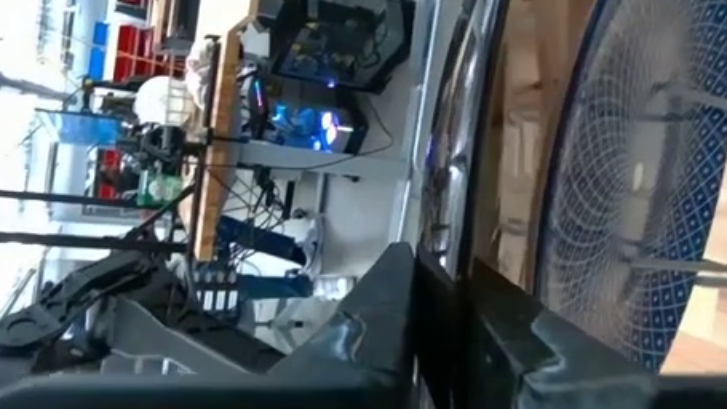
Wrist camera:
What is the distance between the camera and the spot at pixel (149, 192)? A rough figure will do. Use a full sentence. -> The z-distance from the camera to the spot at pixel (149, 192) is 9 feet.
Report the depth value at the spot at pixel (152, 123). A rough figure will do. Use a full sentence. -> Along the camera's viewing axis, the spot at pixel (152, 123) is 7 feet out.
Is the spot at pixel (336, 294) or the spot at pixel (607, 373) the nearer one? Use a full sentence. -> Measured from the camera, the closer of the spot at pixel (336, 294) and the spot at pixel (607, 373) is the spot at pixel (607, 373).
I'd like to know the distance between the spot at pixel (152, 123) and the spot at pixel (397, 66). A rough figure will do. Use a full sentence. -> The vector from the spot at pixel (152, 123) to the spot at pixel (397, 66) has a length of 4 feet.
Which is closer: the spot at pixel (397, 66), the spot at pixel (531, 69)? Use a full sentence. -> Comparing the spot at pixel (397, 66) and the spot at pixel (531, 69), the smaller distance from the camera belongs to the spot at pixel (531, 69).
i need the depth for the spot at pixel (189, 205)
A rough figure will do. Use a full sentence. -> The depth at the spot at pixel (189, 205) is 7 feet.
